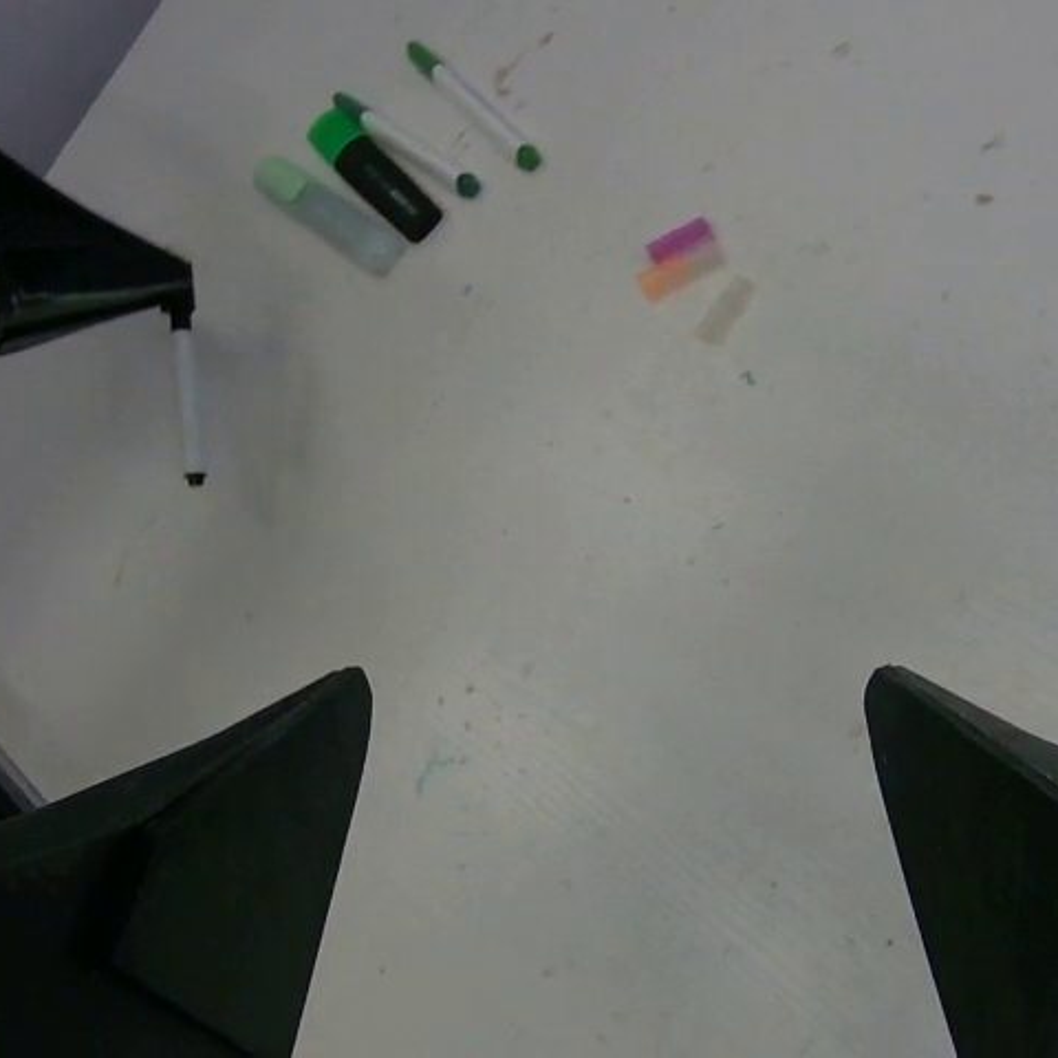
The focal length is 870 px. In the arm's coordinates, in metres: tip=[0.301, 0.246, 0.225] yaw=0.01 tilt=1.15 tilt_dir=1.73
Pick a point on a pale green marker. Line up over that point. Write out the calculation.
Pale green marker: at (437, 71)
Where the gripper would land: (792, 714)
Gap right in the image ~ -0.176 m
Gap up in the image ~ 0.352 m
Image right, in the arm's axes = (cos(yaw), sin(yaw)) = (cos(0.01), sin(0.01)) = (1.000, 0.010)
Image up, in the arm's axes = (-sin(yaw), cos(yaw)) = (-0.010, 1.000)
Move = gap right * image right + gap up * image up = -0.176 * (1.000, 0.010) + 0.352 * (-0.010, 1.000) = (-0.180, 0.350) m
Target = tip + move = (0.301, 0.246) + (-0.180, 0.350) = (0.121, 0.596) m
Length of the move = sqrt((-0.180)**2 + 0.350**2) = 0.394 m
Lined up already (within 0.02 m)? 0.394 >= 0.02, so no
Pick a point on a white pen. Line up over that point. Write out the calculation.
White pen: at (457, 177)
Where the gripper would land: (792, 714)
Gap right in the image ~ -0.160 m
Gap up in the image ~ 0.280 m
Image right, in the arm's axes = (cos(yaw), sin(yaw)) = (cos(0.01), sin(0.01)) = (1.000, 0.010)
Image up, in the arm's axes = (-sin(yaw), cos(yaw)) = (-0.010, 1.000)
Move = gap right * image right + gap up * image up = -0.160 * (1.000, 0.010) + 0.280 * (-0.010, 1.000) = (-0.163, 0.278) m
Target = tip + move = (0.301, 0.246) + (-0.163, 0.278) = (0.138, 0.524) m
Length of the move = sqrt((-0.163)**2 + 0.278**2) = 0.322 m
Lined up already (within 0.02 m)? 0.322 >= 0.02, so no
